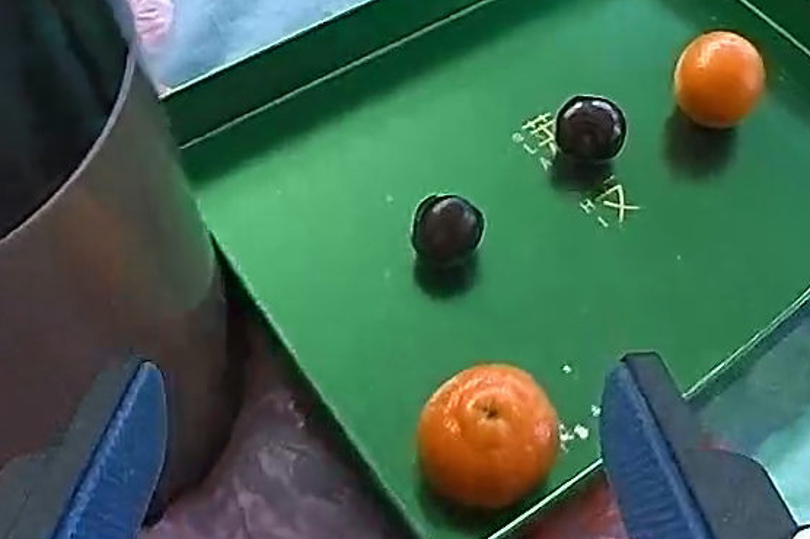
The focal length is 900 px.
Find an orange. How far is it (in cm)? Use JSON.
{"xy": [487, 430], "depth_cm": 25.7}
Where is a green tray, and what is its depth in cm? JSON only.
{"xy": [430, 88], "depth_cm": 39.8}
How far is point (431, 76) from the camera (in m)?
0.403
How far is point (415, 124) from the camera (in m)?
0.384
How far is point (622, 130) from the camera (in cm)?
35.4
